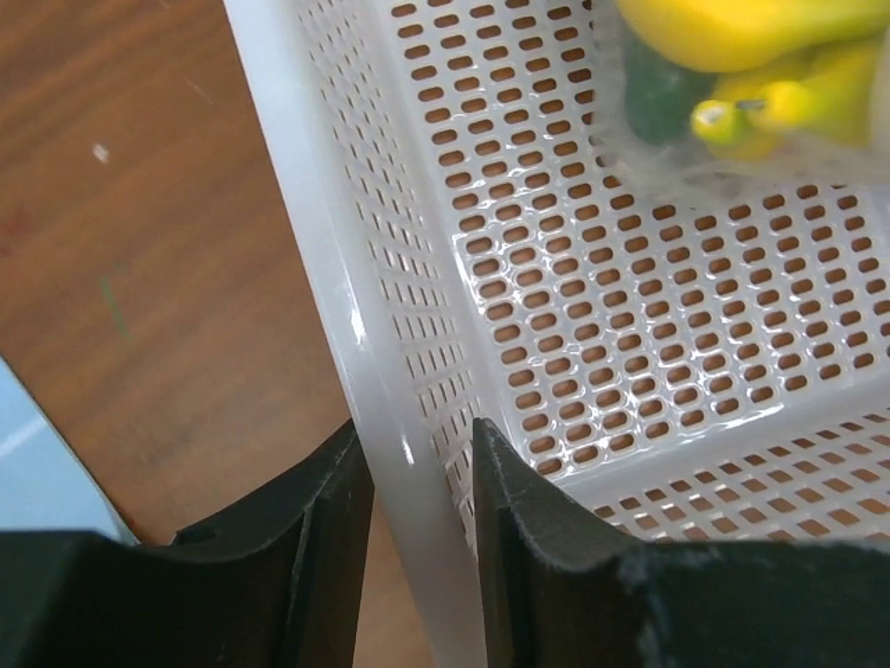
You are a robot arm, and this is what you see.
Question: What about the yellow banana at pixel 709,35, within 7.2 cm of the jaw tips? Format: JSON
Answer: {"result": false}

